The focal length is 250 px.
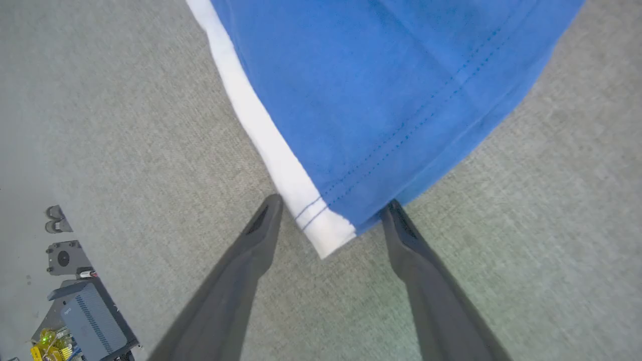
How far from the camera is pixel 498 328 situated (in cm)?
9.2

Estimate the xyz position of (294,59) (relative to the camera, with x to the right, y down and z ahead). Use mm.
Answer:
(-11, -49, 102)

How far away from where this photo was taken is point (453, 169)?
0.096 m

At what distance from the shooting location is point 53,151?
0.468 feet

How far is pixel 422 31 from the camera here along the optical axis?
0.297 ft

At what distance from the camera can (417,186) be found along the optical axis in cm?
9.6

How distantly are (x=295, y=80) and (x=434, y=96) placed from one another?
5.5cm

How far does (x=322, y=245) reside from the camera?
0.103m

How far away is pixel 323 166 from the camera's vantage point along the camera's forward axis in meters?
0.103

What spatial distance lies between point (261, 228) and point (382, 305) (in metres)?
0.059

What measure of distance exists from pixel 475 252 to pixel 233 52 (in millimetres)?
132

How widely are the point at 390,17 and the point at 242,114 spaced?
7.2 centimetres

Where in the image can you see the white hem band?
[270, 136]

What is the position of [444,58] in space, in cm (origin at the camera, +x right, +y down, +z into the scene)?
(4.5, -4.4, 9.0)

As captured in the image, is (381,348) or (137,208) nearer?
(381,348)

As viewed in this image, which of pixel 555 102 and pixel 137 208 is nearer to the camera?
pixel 555 102

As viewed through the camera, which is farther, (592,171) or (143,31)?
(143,31)

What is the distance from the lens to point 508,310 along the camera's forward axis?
9.2 centimetres
